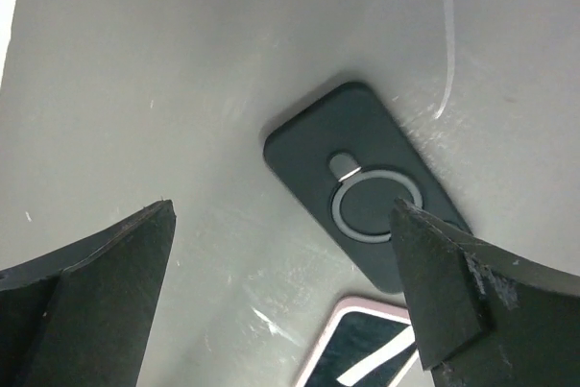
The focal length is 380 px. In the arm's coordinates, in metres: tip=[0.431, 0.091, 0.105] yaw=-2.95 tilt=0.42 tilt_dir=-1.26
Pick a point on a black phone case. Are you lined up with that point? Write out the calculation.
Black phone case: at (348, 121)
Going straight down, the gripper lands at: (288, 135)
Error right in the picture: about 0.035 m
Error up in the picture: about 0.011 m
Picture right, in the arm's axes = (cos(yaw), sin(yaw)) = (cos(-2.95), sin(-2.95)) = (-0.982, -0.190)
Picture up, in the arm's axes = (-sin(yaw), cos(yaw)) = (0.190, -0.982)
Move = error right * picture right + error up * picture up = 0.035 * (-0.982, -0.190) + 0.011 * (0.190, -0.982) = (-0.032, -0.017) m
Target = tip + move = (0.431, 0.091) + (-0.032, -0.017) = (0.399, 0.074) m
Distance to move = sqrt((-0.032)^2 + (-0.017)^2) = 0.036 m
Lined up (within 0.02 m)? 0.036 >= 0.02, so no
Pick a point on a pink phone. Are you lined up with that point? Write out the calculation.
Pink phone: at (365, 350)
Going straight down, the gripper lands at: (288, 135)
Error right in the picture: about 0.064 m
Error up in the picture: about -0.187 m
Picture right, in the arm's axes = (cos(yaw), sin(yaw)) = (cos(-2.95), sin(-2.95)) = (-0.982, -0.190)
Picture up, in the arm's axes = (-sin(yaw), cos(yaw)) = (0.190, -0.982)
Move = error right * picture right + error up * picture up = 0.064 * (-0.982, -0.190) + (-0.187) * (0.190, -0.982) = (-0.098, 0.171) m
Target = tip + move = (0.431, 0.091) + (-0.098, 0.171) = (0.333, 0.262) m
Distance to move = sqrt((-0.098)^2 + 0.171^2) = 0.197 m
Lined up (within 0.02 m)? 0.197 >= 0.02, so no
